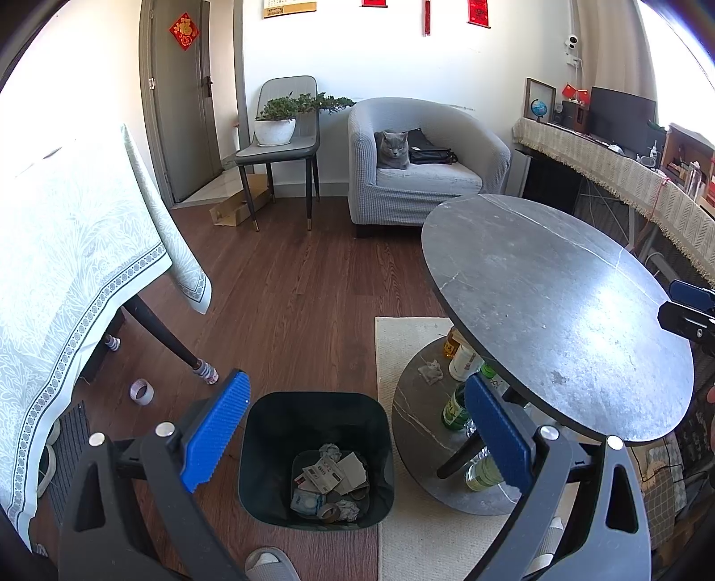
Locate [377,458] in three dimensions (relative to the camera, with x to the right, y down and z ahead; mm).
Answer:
(44, 318, 470)

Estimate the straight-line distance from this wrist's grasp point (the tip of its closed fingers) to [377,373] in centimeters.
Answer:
66.4

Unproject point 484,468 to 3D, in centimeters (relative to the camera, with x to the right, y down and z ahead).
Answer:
(21.6, 28.8, 35.5)

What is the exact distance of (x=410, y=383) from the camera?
592 millimetres

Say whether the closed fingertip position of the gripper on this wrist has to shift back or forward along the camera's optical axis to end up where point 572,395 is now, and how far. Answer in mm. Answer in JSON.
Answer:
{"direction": "forward", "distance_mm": 21}

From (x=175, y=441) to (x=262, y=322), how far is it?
2.929 feet

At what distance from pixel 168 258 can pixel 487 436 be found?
1.715 ft

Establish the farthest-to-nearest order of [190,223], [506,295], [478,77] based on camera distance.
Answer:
[190,223]
[478,77]
[506,295]

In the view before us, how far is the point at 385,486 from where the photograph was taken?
397 millimetres

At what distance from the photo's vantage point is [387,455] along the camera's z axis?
0.378 metres

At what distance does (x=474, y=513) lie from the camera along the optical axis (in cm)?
36.0

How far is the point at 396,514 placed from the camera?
17.72 inches

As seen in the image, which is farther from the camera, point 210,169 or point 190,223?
point 210,169

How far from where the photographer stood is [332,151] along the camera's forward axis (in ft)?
4.983

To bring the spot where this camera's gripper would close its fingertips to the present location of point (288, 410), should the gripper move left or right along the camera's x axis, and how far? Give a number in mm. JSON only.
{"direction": "left", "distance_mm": 118}

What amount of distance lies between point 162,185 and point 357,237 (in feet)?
5.599

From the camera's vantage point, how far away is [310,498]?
18.68 inches

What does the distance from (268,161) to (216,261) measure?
53.4cm

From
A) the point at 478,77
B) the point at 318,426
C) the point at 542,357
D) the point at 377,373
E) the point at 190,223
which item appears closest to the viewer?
the point at 542,357

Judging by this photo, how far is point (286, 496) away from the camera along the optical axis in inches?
18.72

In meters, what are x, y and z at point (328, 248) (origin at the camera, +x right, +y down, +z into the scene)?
(-0.121, -0.221, 1.253)

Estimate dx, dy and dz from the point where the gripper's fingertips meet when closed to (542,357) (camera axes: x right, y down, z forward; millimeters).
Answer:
(153, 15, 51)

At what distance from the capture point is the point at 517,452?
6.2 centimetres

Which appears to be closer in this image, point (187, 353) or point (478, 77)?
point (187, 353)

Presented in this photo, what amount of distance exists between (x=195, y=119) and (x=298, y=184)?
4.482 ft

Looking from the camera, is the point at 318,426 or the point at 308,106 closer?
the point at 318,426

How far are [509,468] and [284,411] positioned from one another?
447 millimetres
